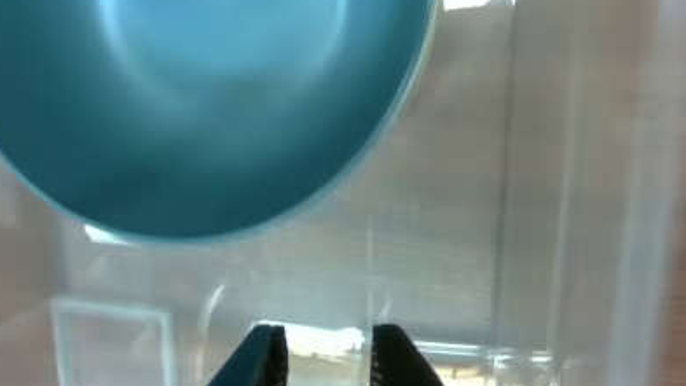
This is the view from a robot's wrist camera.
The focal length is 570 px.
Prompt: Which has the larger depth value, the point at 138,62 or the point at 473,276? Reply in plain English.
Response: Measured from the camera, the farther of the point at 138,62 and the point at 473,276 is the point at 473,276.

Prompt: Which has the larger depth value, the point at 150,206 or the point at 484,191? Reply in plain English.
Response: Measured from the camera, the farther of the point at 150,206 and the point at 484,191 is the point at 484,191.

Prompt: What is the distance between the camera and the point at 355,199? No need to be exact. Reply in plain English.
Response: The camera sees the point at 355,199 at a depth of 11 inches.

Prompt: The point at 138,62 is how far from the point at 473,276? No need to be exact. Reply in plain English.
Response: The distance of the point at 473,276 from the point at 138,62 is about 7 inches.

